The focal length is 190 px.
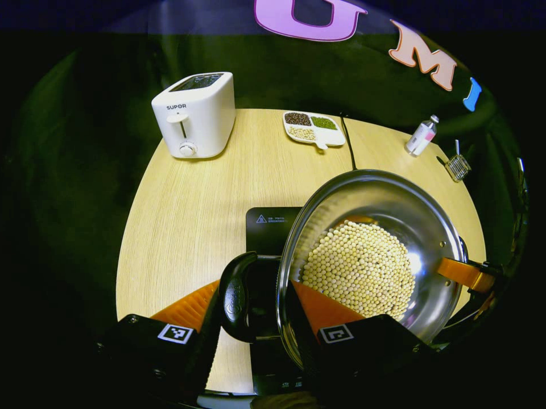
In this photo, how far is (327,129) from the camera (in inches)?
17.13

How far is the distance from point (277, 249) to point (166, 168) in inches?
11.69

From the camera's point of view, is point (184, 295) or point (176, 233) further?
point (176, 233)

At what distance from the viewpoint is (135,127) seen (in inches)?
12.78

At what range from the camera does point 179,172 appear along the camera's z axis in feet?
1.06

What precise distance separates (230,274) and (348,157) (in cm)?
40.4

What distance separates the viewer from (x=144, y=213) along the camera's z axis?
0.27 metres

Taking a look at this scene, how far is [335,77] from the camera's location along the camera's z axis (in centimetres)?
39.4

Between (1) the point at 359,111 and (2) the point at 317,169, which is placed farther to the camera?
(1) the point at 359,111

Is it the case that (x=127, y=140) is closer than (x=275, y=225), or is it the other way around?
(x=275, y=225)

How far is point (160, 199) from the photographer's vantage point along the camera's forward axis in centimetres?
28.9

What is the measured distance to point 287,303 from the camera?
0.11 metres

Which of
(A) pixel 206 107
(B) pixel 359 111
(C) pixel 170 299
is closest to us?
(C) pixel 170 299

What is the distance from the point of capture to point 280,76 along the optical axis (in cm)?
40.8

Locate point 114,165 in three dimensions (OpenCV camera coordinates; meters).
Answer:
(-0.349, -0.103, 0.282)

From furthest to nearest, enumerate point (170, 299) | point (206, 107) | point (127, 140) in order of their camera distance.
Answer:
point (127, 140), point (206, 107), point (170, 299)

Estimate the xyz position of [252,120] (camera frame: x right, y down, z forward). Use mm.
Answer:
(-52, -259, 444)

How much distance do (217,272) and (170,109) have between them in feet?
0.99

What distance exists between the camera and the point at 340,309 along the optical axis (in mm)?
89

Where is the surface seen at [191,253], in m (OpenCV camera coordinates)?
(-0.121, 0.085, 0.246)

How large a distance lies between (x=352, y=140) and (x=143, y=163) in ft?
1.87

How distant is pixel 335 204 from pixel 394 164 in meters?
0.38

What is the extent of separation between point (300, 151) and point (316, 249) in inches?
10.47
